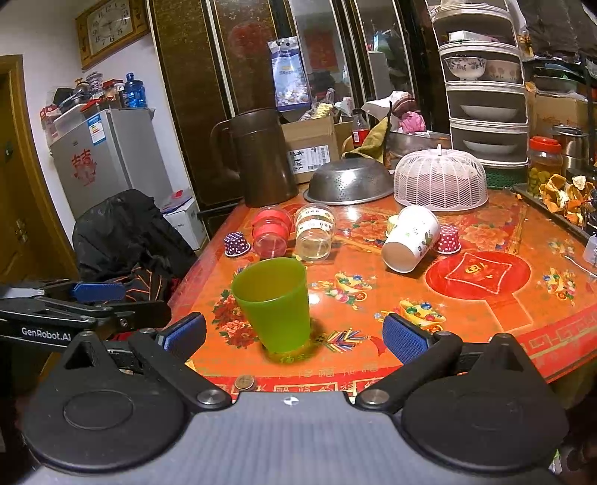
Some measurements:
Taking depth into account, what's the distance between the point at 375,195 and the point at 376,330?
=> around 41.6 cm
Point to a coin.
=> 244,382
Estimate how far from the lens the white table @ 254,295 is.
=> not in frame
